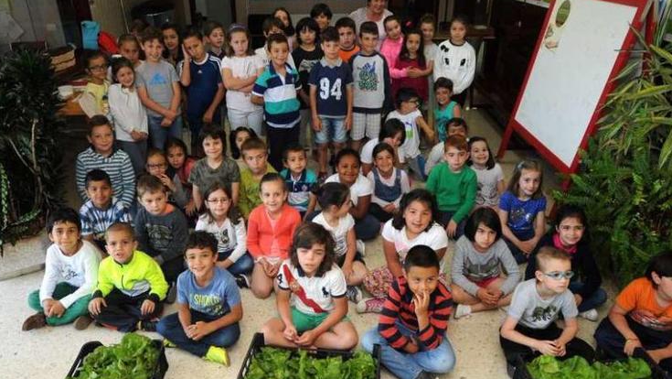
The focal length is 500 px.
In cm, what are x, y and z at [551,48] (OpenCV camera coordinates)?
(158, -103, 361)

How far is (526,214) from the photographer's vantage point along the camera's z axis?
2838 mm

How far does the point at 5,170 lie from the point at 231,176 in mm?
1280

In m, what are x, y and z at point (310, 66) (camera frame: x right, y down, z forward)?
(-0.19, -0.92, 3.71)

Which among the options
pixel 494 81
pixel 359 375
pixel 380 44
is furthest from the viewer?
pixel 494 81

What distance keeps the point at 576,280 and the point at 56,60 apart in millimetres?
4015

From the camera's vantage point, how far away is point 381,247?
124 inches

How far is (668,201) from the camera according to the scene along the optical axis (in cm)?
235

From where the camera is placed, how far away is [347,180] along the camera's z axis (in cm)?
299

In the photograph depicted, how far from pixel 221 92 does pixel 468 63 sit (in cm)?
199

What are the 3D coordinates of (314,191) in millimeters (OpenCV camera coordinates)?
(-131, 15, 3104)

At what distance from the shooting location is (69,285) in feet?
8.40

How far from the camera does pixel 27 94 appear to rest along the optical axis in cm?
292

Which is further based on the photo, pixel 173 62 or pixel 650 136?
pixel 173 62

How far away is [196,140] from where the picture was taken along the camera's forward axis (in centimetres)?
388

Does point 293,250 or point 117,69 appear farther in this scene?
point 117,69

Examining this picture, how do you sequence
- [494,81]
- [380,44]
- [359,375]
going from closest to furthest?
[359,375] < [380,44] < [494,81]

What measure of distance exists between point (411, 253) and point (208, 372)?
1.05m

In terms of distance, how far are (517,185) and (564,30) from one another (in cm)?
139

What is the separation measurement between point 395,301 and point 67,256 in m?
1.63

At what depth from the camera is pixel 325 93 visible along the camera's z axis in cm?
348

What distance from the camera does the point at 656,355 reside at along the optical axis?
206cm

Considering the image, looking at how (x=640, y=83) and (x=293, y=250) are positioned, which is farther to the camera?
(x=640, y=83)
